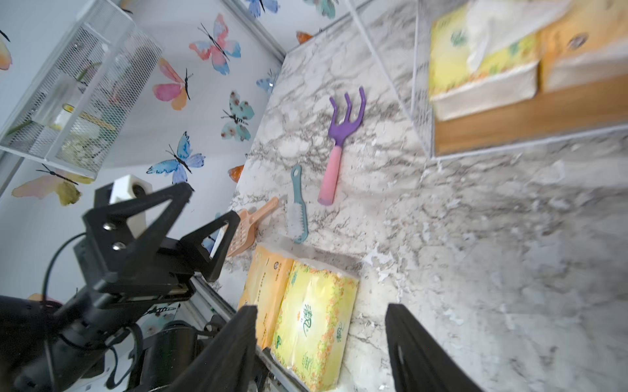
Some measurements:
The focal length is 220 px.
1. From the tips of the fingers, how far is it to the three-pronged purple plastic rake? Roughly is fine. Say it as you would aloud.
thirty-six centimetres
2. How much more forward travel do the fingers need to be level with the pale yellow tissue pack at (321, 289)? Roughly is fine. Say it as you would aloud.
thirteen centimetres
